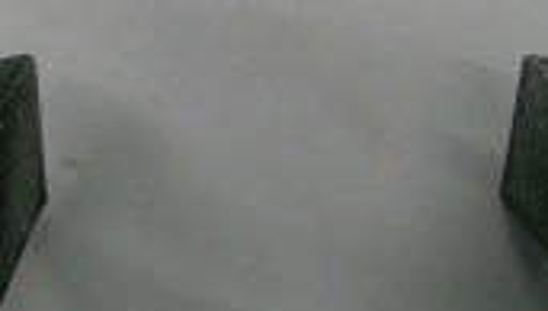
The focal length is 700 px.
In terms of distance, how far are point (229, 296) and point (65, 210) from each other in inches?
1.12

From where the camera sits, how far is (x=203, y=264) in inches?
4.10

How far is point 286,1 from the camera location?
0.122 meters

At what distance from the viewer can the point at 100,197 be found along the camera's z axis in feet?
0.354

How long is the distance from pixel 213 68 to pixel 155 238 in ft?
0.099

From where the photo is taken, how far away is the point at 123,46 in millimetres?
118

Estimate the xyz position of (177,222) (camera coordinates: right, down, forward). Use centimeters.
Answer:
(-1.5, 1.0, 10.7)

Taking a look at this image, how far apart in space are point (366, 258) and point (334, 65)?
0.106ft

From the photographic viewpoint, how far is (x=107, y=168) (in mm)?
110

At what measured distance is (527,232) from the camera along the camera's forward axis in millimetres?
107

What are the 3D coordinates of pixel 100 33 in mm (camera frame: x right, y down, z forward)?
(-30, -21, 119)

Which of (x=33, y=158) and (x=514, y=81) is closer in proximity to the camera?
(x=33, y=158)

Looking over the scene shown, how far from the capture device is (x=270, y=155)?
0.111m

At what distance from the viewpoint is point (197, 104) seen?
114 mm

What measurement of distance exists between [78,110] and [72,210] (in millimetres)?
17

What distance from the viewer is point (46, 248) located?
0.344 ft

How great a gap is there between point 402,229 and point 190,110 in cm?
3.8

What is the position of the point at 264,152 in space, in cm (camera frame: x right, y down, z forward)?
(-0.2, -0.1, 11.1)

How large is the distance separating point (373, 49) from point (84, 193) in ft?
0.174

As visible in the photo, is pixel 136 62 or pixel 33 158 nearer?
pixel 33 158
